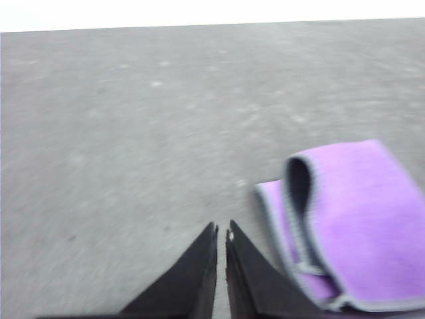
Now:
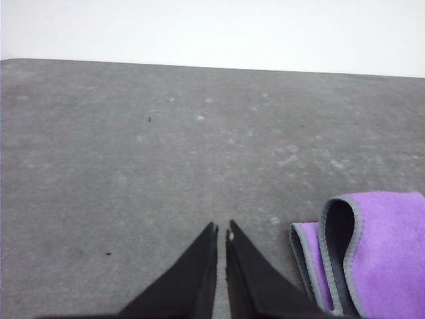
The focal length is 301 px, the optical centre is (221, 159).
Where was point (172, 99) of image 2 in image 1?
[123, 66]
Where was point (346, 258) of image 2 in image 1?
[308, 211]
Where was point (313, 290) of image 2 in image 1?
[280, 246]
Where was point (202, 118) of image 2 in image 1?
[159, 84]
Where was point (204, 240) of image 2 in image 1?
on the gripper
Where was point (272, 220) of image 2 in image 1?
[238, 182]
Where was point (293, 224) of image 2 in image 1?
[257, 185]
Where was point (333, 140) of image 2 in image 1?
[293, 94]
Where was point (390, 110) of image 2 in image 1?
[348, 57]
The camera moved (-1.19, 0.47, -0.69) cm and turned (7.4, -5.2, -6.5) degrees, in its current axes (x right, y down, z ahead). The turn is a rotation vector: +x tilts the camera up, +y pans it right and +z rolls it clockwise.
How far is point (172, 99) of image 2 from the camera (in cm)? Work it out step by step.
In image 1: (123, 66)
Lens distortion: small
Without the rotation = (123, 66) rotated by (-7.4, 5.2, 6.5) degrees = (163, 100)
Disparity in x = 163 - 172 = -9 px, too small to triangulate
Estimated depth: about 53.3 cm
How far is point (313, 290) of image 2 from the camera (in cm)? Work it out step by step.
In image 1: (280, 246)
Lens distortion: small
Without the rotation = (280, 246) rotated by (-7.4, 5.2, 6.5) degrees = (299, 301)
Disparity in x = 299 - 313 = -14 px
Pixels from centre = 299 - 221 = 78 px
Depth = (focal length * move right - pixels from centre * move ahead) / disparity = (301 * (-1.19) - 78 * (-0.69)) / (-14) = (-358.19 - (-53.82)) / (-14) = -304.37 / (-14) = 21.7 cm
